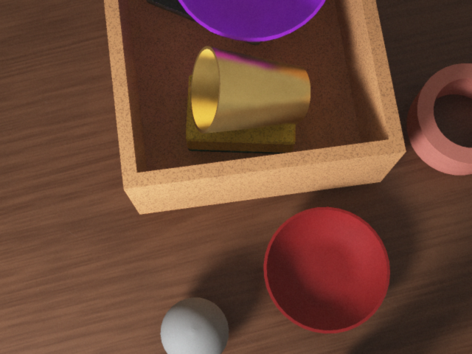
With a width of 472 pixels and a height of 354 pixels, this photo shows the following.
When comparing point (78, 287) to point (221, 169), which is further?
point (78, 287)

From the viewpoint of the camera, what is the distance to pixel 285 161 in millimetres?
671

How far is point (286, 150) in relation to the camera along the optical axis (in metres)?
0.776

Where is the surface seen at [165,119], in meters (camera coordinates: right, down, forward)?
(-0.077, -0.063, 0.802)

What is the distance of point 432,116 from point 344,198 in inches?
4.88

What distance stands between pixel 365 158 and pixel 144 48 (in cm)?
29.4

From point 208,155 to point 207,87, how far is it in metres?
0.086

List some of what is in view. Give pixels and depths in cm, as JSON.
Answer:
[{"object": "ball", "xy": [195, 328], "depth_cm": 68.6}]

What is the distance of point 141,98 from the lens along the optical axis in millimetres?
808

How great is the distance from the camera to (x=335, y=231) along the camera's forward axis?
767mm

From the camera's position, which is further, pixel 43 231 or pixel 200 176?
pixel 43 231

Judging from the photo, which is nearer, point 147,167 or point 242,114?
point 242,114

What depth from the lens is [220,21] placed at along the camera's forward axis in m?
0.738

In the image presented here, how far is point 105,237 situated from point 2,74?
0.720 ft

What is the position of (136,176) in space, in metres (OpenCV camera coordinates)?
(-0.090, 0.000, 0.666)

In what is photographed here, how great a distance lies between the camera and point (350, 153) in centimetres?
67.3

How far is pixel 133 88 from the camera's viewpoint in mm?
756

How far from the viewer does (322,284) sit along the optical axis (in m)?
0.759
